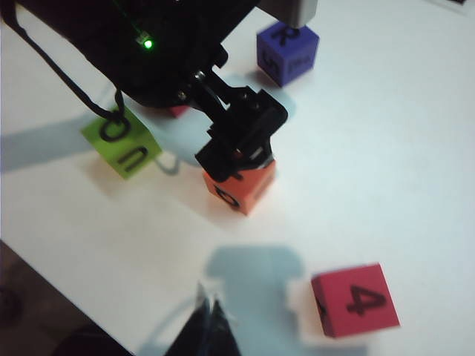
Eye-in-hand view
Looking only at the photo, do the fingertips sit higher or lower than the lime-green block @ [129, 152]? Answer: Lower.
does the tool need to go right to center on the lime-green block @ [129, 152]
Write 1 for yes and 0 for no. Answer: 0
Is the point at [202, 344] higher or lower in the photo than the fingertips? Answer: Lower.
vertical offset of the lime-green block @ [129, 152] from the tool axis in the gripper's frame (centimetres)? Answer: Down by 7.6 centimetres.
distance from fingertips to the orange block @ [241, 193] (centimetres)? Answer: 21.2 centimetres.
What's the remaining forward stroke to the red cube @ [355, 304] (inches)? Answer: 4.5 inches.
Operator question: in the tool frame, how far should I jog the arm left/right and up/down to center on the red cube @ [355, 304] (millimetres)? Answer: Right by 95 millimetres / down by 143 millimetres.
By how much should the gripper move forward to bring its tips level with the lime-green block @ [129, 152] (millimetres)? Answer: 239 millimetres.
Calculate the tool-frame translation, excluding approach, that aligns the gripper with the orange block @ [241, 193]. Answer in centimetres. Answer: Right by 0.5 centimetres / down by 9.1 centimetres.
